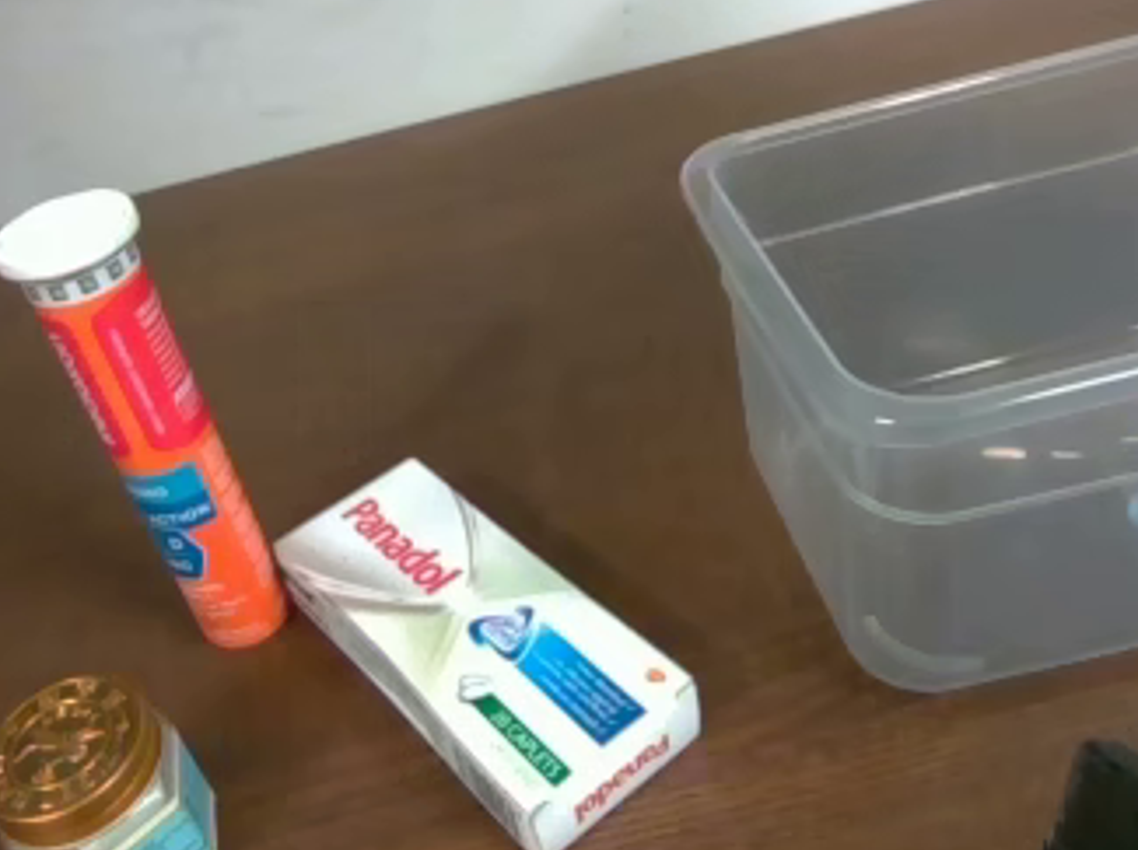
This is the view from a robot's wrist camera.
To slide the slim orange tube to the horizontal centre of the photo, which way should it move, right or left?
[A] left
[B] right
B
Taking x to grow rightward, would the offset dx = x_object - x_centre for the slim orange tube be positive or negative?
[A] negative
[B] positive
A
